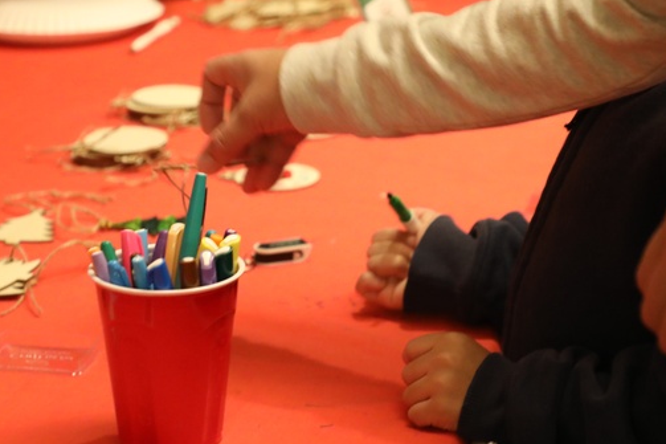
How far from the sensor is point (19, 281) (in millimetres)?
1153

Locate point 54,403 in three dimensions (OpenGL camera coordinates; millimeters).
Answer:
(-212, -139, -961)

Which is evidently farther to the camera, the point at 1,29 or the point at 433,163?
the point at 1,29

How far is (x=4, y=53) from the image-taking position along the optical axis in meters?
1.87

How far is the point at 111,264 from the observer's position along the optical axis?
0.85 meters

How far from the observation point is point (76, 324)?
1092 mm

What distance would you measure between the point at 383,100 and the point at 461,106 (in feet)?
0.21

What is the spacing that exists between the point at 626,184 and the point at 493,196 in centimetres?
42

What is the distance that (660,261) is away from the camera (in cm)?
65

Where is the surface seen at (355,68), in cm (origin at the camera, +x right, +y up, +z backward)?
(2, 12, -102)

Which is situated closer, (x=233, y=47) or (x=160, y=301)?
(x=160, y=301)

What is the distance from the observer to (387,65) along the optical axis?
39.7 inches

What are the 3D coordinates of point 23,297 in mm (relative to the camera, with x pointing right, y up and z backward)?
(-278, -68, -1135)

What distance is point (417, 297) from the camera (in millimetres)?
1117

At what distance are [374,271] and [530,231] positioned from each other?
155 millimetres

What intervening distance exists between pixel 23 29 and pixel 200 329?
3.79 feet

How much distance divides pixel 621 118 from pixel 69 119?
83 centimetres

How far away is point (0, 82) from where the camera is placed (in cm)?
175

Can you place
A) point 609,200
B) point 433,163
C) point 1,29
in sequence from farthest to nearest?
point 1,29 > point 433,163 > point 609,200

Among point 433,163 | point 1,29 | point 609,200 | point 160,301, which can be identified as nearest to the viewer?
point 160,301

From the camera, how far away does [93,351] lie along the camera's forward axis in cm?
104

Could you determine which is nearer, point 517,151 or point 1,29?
point 517,151

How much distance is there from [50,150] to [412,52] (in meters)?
0.64
